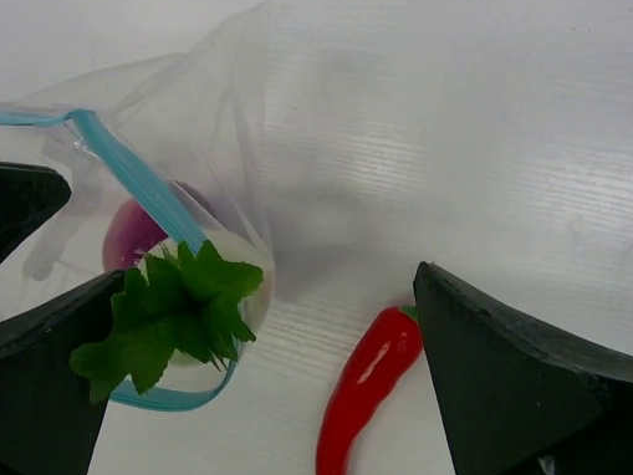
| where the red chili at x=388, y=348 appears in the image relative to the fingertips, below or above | below |
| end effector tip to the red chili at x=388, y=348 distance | 14.9 cm |
